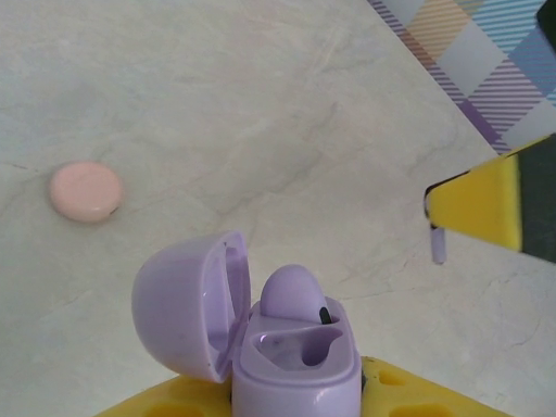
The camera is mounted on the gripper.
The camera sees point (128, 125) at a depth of 389 mm.
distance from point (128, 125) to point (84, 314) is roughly 178 mm
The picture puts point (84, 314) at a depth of 285 mm.
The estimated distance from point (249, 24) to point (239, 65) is 91 mm.
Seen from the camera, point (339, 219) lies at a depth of 423 mm.
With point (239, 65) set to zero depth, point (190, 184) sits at -120 mm.
